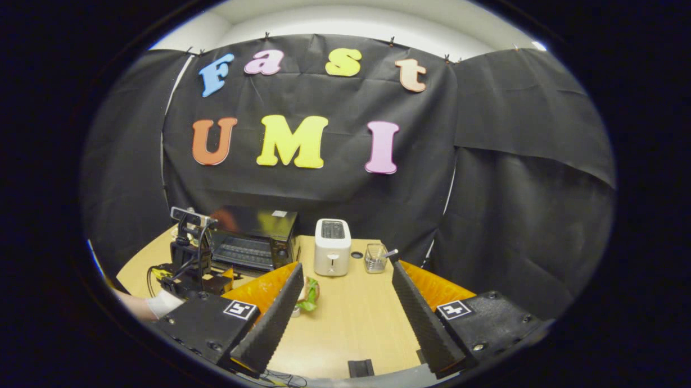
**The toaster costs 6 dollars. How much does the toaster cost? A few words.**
6 dollars

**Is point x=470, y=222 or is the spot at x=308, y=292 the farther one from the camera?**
point x=470, y=222

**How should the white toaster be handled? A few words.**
Let it cool before gripping

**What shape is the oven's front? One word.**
Rectangular

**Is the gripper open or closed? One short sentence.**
The gripper is open.

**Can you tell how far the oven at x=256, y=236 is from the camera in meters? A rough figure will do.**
about 0.48 m

